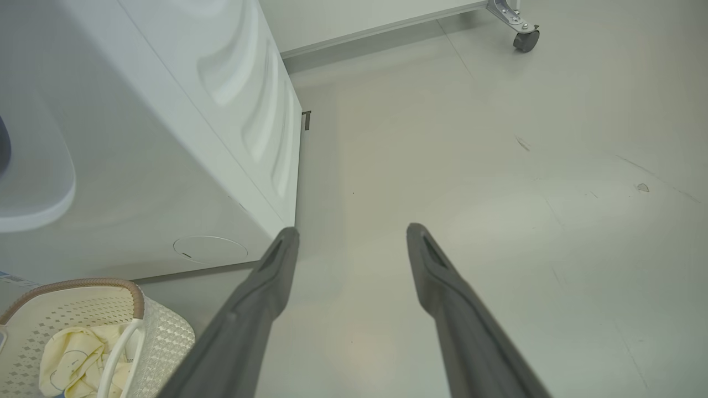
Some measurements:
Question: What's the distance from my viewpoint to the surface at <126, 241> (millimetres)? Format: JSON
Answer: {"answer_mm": 377}

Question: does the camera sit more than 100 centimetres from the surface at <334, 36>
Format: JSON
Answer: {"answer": false}

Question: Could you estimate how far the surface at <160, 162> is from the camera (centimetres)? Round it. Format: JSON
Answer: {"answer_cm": 26}

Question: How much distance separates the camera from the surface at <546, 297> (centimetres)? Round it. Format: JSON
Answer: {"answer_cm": 35}

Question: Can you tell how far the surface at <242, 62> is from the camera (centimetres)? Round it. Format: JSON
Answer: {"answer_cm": 39}

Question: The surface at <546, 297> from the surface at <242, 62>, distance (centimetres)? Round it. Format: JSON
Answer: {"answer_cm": 54}

